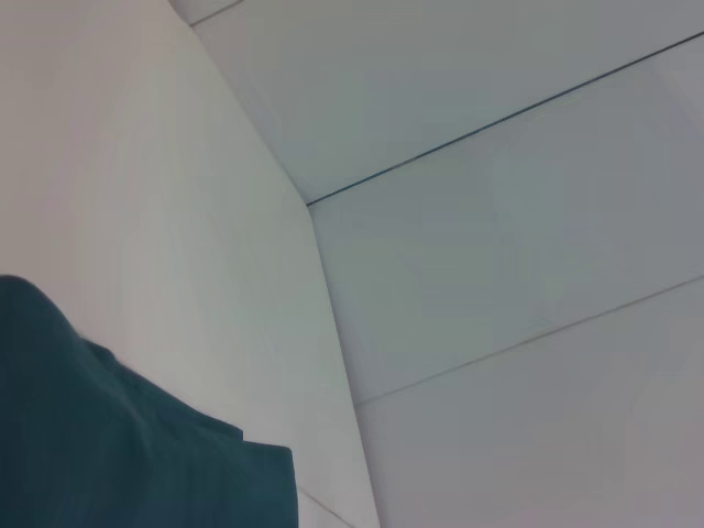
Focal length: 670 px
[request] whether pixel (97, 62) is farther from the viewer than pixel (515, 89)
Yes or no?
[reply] No
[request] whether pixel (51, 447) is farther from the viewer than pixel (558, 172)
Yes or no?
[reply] No
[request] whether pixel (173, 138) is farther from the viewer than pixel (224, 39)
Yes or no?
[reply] No
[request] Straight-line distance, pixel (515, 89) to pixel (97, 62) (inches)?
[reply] About 28.3 inches.
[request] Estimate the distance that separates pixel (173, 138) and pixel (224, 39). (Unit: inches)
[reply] Best guess: 12.0 inches.
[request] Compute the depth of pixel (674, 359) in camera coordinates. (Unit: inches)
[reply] It's roughly 32.5 inches from the lens.
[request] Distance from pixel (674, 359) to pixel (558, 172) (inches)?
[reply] About 13.4 inches, straight-line.
